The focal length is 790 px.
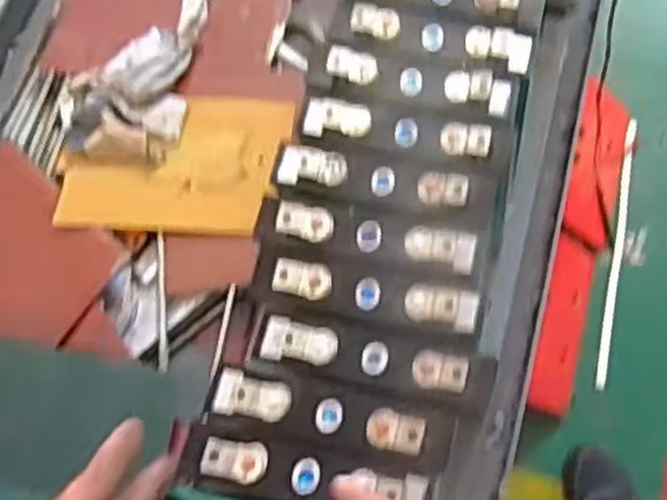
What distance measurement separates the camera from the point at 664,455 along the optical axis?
134.7 cm

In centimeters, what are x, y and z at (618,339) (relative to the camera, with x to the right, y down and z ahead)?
(51.1, 15.8, 139.4)

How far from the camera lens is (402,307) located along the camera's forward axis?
1.517 feet

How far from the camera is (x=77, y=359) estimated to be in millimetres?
748

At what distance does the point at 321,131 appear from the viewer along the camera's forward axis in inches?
19.47

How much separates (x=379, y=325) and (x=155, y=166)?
38.9 cm

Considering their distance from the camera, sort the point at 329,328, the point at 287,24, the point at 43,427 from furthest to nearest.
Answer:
the point at 287,24, the point at 43,427, the point at 329,328

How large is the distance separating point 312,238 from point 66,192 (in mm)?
396

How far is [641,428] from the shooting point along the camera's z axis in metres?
1.361

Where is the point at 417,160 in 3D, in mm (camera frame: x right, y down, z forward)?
(52, -55, 479)

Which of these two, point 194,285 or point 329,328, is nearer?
point 329,328

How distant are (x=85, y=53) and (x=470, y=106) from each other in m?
0.509

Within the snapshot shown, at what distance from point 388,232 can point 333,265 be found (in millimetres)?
36

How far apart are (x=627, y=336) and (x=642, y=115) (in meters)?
0.423

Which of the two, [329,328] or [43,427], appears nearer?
[329,328]

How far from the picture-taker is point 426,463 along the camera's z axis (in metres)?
0.445

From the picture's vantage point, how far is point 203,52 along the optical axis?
81.4cm

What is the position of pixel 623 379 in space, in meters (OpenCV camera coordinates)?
(0.512, 0.226, 1.379)

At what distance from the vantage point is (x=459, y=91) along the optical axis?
18.89 inches

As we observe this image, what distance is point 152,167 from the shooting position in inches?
30.67

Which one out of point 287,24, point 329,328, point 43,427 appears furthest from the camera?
point 287,24

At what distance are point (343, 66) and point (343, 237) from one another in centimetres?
10.7
